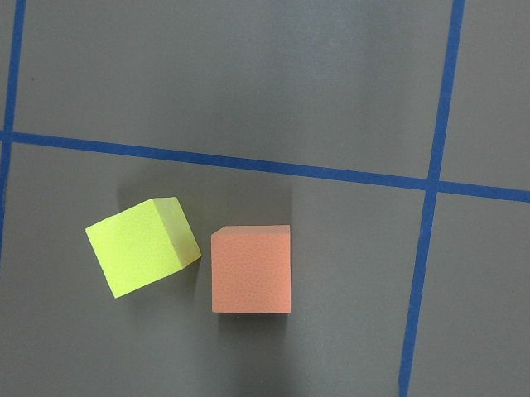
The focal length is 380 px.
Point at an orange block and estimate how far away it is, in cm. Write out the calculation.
Pixel: (251, 255)
Edges: (212, 268), (290, 268)
Size in pixels = 290 - 212 = 78 px
Physical size: about 6.0 cm
Depth = focal length * physical size / size in pixels = 380 * 6.0 / 78 = 29.2 cm
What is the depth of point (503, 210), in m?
0.333
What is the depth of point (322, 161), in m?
0.344
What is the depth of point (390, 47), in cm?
33.5
